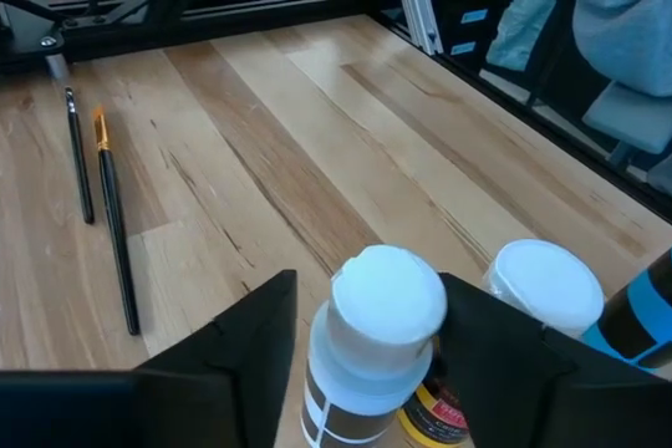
the 3d offset from hand to the blue bottle at (668, 299) in hand frame
(A) right: 12.2 centimetres, down: 2.5 centimetres, forward: 4.2 centimetres
(B) right: 12.2 centimetres, up: 2.5 centimetres, forward: 4.2 centimetres
(C) left: 12.2 centimetres, down: 2.5 centimetres, forward: 4.2 centimetres
(D) left: 12.2 centimetres, up: 2.5 centimetres, forward: 4.2 centimetres
A
If I'm looking through this camera, how far away is the white-capped bottle at (376, 336)?
(A) 8.4 centimetres
(B) 12.8 centimetres
A
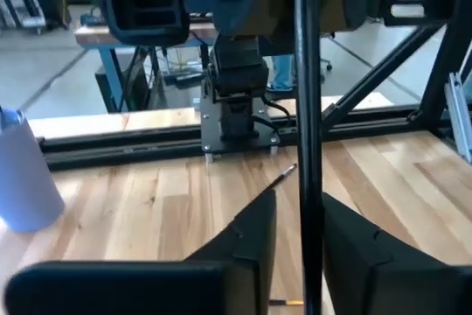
If I'm looking through this camera, how far away is the thin paintbrush at (279, 178)?
(A) 92.0 centimetres
(B) 42.1 centimetres
(C) 200.9 centimetres
(D) 19.3 centimetres
B
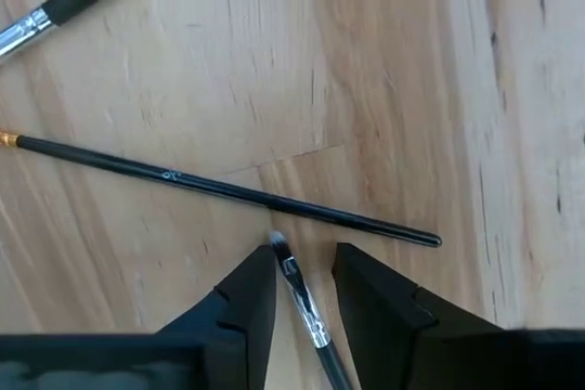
If I'm looking through this camera, how far away is the thin silver-ferruled brush at (301, 298)?
(A) 24.1 centimetres
(B) 11.0 centimetres
(C) 16.3 centimetres
B
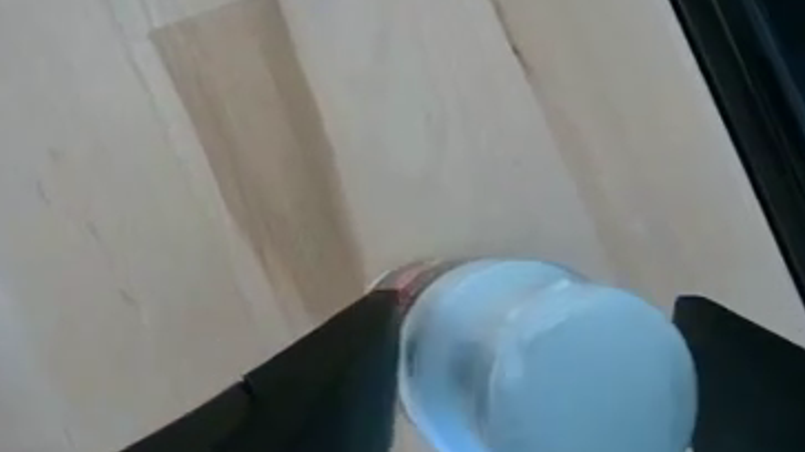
If I'm looking through this camera, how far away is the white-capped bottle at (548, 384)?
(A) 8.2 centimetres
(B) 2.5 centimetres
(C) 5.5 centimetres
(D) 3.7 centimetres
A
